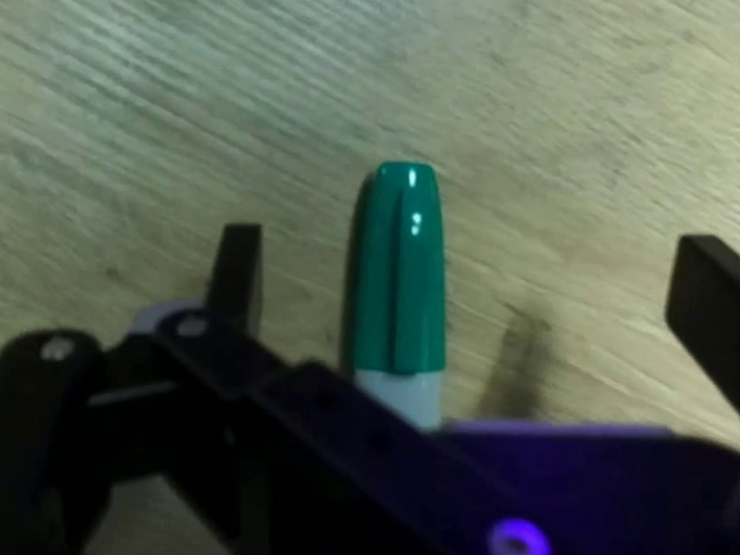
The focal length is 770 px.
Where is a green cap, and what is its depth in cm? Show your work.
Pixel: (397, 243)
Endpoints: (395, 162), (395, 372)
Span in pixels = 372 − 162 = 210 px
Real span ≈ 5.2 cm
Distance = focal length × real span / span in pixels = 770 × 5.2 / 210 = 19.1 cm
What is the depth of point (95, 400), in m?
0.11
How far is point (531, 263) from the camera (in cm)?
21.6
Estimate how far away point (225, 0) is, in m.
0.20
